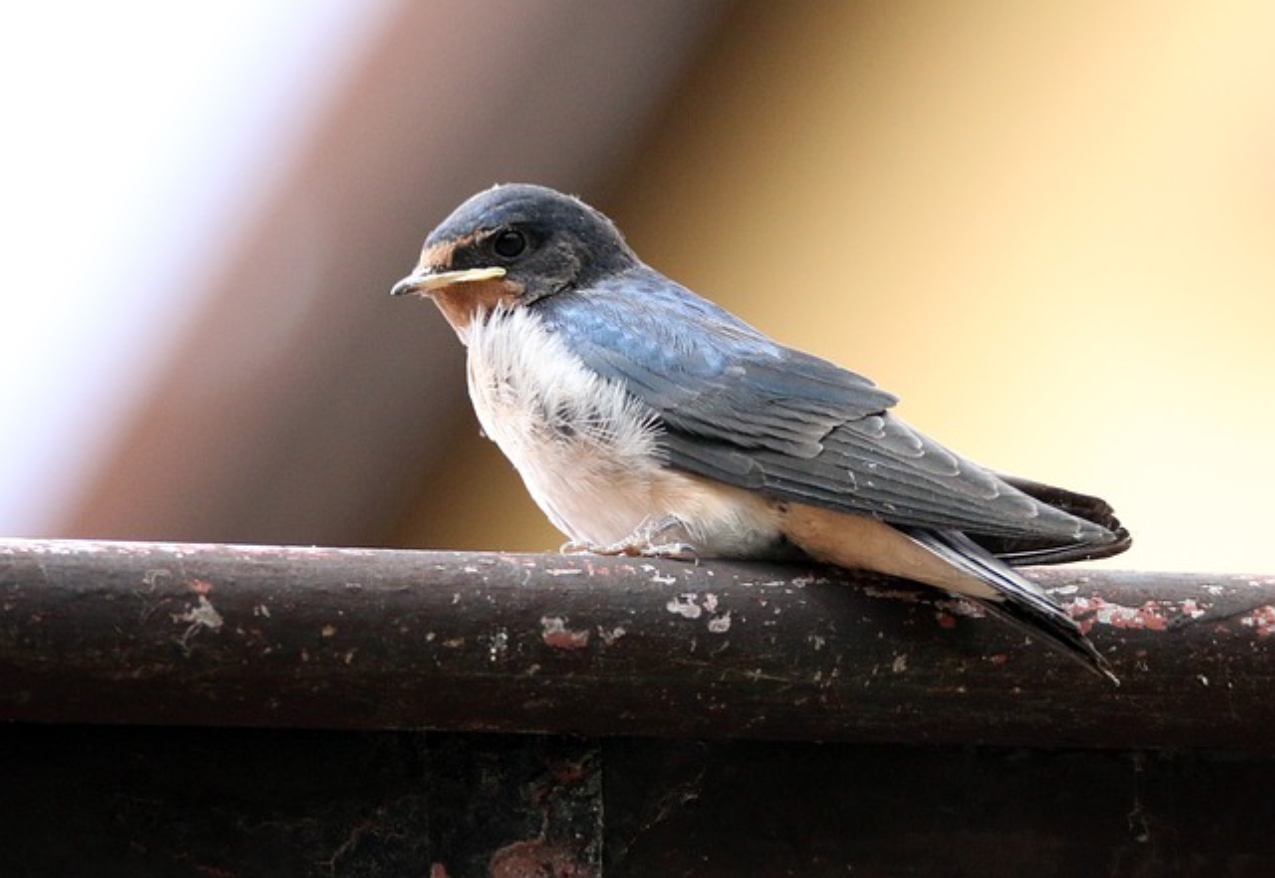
[request] Guess how far the swallow is from the lens. Report lengths in inches. Write numbers in words.
[reply] Nineteen inches.
[request] Estimate the distance between the camera and the spot at pixel (977,572). Report lengths in inches. Write numbers in words.
[reply] Seventeen inches.
[request] From where this photo was taken, how far away is the spot at pixel (1242,516) in inches? Write numbers in words.
[reply] Twenty-seven inches.
[request] Hey, which is nearer the camera, the spot at pixel (1218,665) or the spot at pixel (236,289)?
[reply] The spot at pixel (1218,665).
[request] Tell me the distance between the swallow located at (722,425) and the spot at pixel (236,289). Report lengths in inches. Write numbers in words.
[reply] Five inches.
[request] For the log: distance between the spot at pixel (977,572) and the spot at pixel (1242,516) in inches? Write numbers in words.
[reply] Eleven inches.
